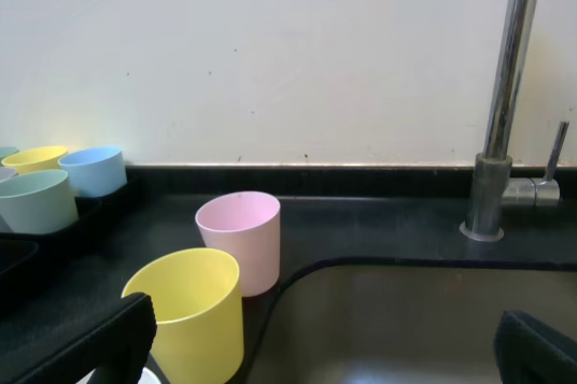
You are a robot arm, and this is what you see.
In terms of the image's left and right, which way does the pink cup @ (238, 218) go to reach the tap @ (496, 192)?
right
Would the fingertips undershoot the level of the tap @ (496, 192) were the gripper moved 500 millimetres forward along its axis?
no
